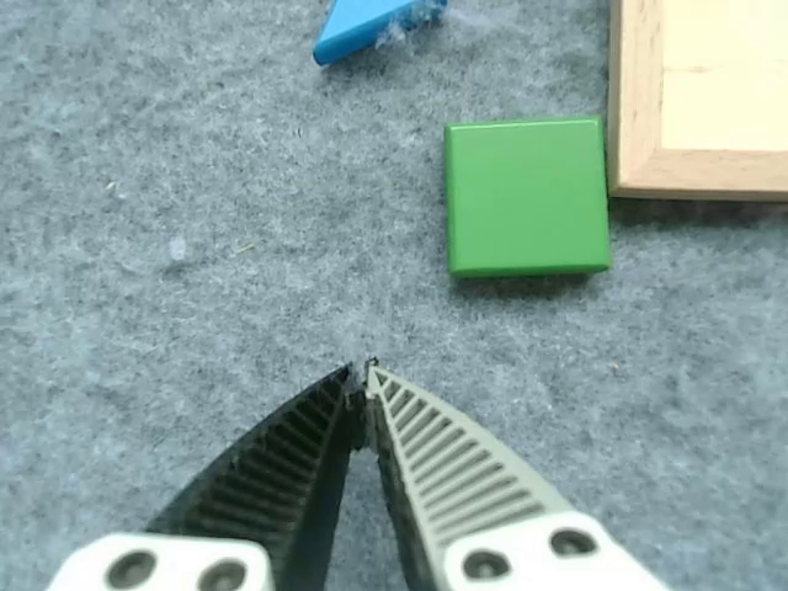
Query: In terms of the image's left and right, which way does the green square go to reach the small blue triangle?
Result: left
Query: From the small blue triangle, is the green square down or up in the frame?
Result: down
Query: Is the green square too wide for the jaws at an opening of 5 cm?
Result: no
